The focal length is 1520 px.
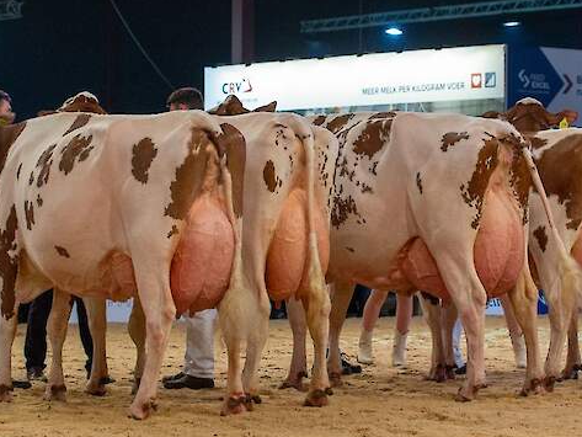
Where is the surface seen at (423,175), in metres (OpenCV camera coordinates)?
(0.85, -0.28, 9.71)

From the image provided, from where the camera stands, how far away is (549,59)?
66.0ft

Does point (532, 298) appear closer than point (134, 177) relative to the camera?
No

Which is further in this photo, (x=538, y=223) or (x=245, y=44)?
(x=245, y=44)

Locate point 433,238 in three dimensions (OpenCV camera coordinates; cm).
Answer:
(91, 13, 965)

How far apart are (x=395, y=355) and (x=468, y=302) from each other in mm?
2730

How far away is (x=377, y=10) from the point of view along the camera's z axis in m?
37.8

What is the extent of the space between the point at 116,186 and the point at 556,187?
3.36 meters

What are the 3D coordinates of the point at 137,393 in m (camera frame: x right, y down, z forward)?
(-0.87, 0.99, 8.66)

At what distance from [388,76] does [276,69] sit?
2.15 m

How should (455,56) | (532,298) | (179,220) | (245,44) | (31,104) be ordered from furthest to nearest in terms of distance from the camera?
(31,104)
(245,44)
(455,56)
(532,298)
(179,220)

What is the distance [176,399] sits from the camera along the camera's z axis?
947 centimetres

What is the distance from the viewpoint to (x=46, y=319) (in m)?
10.6

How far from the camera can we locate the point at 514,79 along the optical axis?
19.7 m

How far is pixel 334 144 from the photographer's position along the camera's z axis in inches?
380

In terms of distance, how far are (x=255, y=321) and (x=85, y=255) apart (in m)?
1.05

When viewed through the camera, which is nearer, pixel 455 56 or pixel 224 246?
pixel 224 246

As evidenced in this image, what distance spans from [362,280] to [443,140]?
1119mm

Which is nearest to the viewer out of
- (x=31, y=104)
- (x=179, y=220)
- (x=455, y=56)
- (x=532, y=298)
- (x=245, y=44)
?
(x=179, y=220)

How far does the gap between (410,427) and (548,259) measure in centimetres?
239

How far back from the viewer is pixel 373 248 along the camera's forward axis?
9923 millimetres

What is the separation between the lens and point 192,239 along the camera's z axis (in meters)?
8.54

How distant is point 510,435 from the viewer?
26.4ft
